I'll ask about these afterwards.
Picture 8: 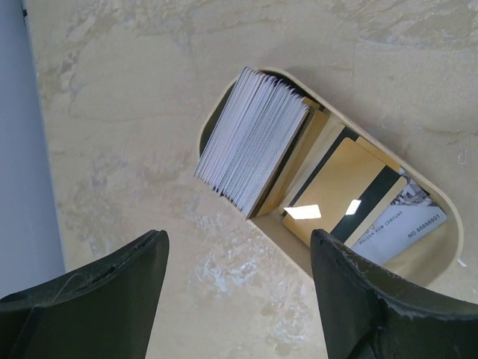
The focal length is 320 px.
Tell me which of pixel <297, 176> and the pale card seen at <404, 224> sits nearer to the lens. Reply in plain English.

The pale card seen at <404, 224> is closest.

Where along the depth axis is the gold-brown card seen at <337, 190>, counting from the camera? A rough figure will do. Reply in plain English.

It's about 24 centimeters away.

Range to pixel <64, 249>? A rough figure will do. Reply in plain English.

41 centimeters from the camera.

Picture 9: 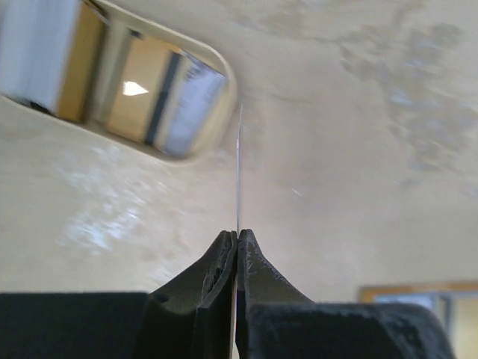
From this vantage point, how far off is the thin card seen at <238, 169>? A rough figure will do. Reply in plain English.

31 centimeters from the camera.

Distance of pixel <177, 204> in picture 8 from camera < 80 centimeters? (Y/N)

Y

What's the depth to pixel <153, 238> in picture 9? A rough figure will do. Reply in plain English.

32 centimeters.

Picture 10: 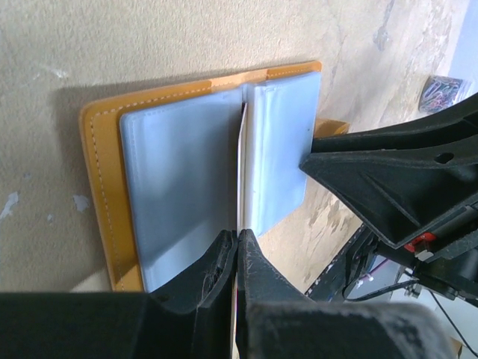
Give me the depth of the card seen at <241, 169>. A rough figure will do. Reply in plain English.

I'd estimate 17 centimeters.

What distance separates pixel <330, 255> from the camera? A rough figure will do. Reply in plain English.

Estimated at 37 centimeters.

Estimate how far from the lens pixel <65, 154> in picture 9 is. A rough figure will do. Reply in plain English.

About 30 centimeters.

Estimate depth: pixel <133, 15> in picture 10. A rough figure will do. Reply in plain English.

Roughly 11 centimeters.

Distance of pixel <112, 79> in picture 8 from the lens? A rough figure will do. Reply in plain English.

Estimated at 34 centimeters.

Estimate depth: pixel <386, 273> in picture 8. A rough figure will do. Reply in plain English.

Looks like 9 centimeters.

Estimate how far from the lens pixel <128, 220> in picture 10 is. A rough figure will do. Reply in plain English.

Somewhere near 13 centimeters.

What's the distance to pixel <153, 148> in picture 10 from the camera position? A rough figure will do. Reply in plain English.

It's roughly 12 centimeters from the lens.

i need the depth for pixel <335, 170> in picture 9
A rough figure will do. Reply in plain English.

32 centimeters.

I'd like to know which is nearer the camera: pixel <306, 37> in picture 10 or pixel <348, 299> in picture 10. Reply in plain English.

Pixel <306, 37> in picture 10 is closer to the camera.

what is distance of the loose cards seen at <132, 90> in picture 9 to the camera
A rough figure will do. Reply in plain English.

The depth is 30 centimeters.

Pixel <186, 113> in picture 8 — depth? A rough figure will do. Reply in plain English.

The camera is 30 centimeters from pixel <186, 113> in picture 8.

